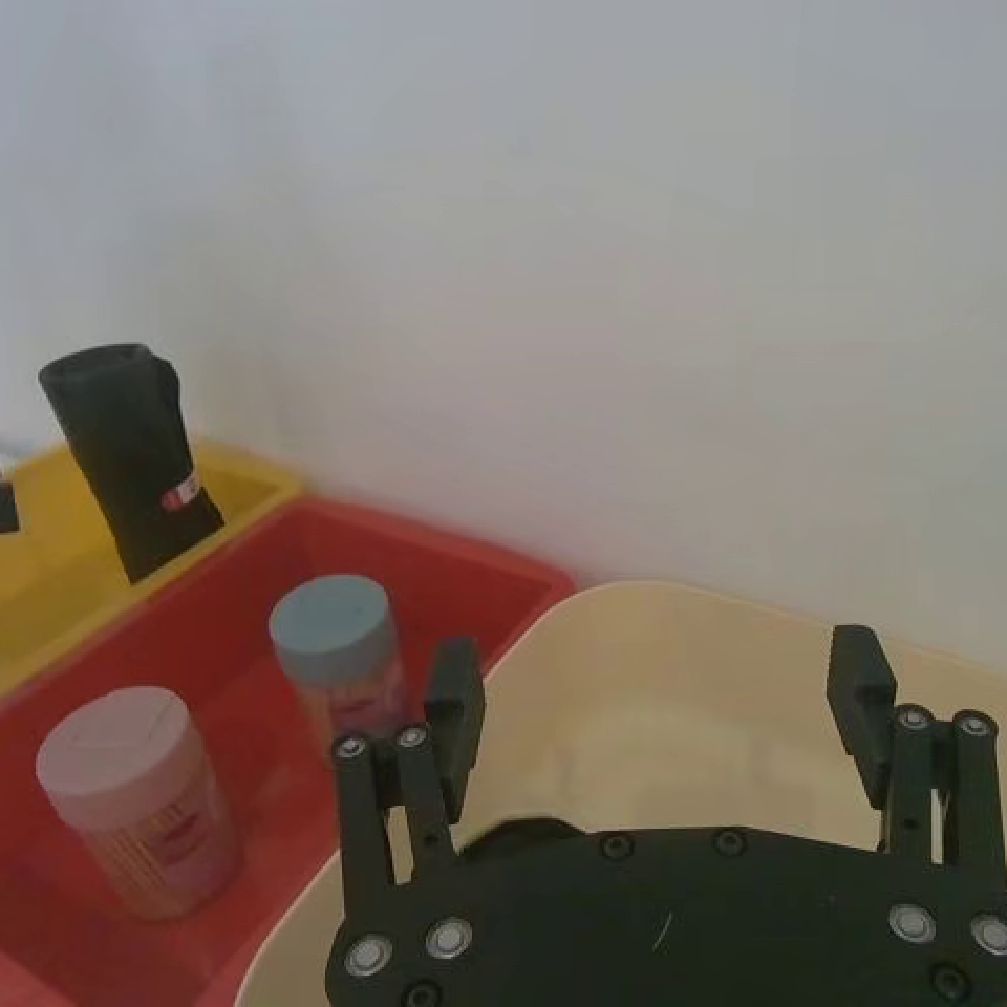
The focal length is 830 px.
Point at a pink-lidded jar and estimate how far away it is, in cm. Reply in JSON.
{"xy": [126, 777], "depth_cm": 27.9}
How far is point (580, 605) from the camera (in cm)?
36.3
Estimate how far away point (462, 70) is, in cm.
31.3
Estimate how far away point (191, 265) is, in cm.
44.1
